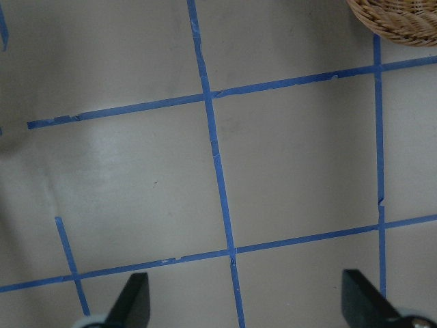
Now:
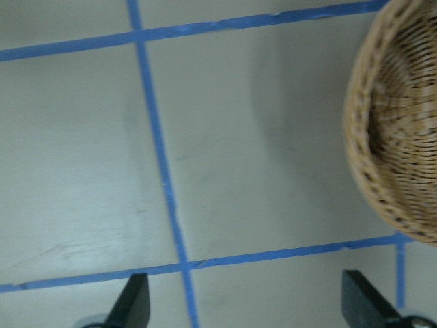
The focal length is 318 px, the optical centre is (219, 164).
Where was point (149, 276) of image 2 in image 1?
[180, 105]
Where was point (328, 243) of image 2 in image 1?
[321, 73]
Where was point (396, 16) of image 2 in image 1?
out of view
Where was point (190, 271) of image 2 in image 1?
[212, 101]
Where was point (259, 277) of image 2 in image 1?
[267, 105]
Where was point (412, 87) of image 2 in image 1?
out of view
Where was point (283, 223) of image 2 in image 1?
[285, 55]
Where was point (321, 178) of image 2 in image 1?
[315, 15]
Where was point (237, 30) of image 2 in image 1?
out of view
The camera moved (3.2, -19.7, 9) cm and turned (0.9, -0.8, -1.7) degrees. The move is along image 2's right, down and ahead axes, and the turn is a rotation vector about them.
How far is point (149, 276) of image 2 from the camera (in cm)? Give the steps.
In image 1: (180, 105)
Lens distortion: small
With the camera's turn undone = (180, 105) rotated by (-0.9, 0.8, 1.7) degrees = (186, 109)
Shift in y = 109 - 276 = -167 px
Pixels from centre = 109 - 164 = -55 px
Depth = (focal length * move down - pixels from centre * move ahead) / shift = (318 * (-19.7) - (-55) * 9) / (-167) = (-6264.6 - (-495)) / (-167) = -5769.6 / (-167) = 34.5 cm
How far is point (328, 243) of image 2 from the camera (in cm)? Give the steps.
In image 1: (321, 73)
Lens distortion: small
With the camera's turn undone = (321, 73) rotated by (-0.9, 0.8, 1.7) degrees = (328, 81)
Shift in y = 81 - 243 = -162 px
Pixels from centre = 81 - 164 = -83 px
Depth = (focal length * move down - pixels from centre * move ahead) / shift = (318 * (-19.7) - (-83) * 9) / (-162) = (-6264.6 - (-747)) / (-162) = -5517.6 / (-162) = 34.1 cm
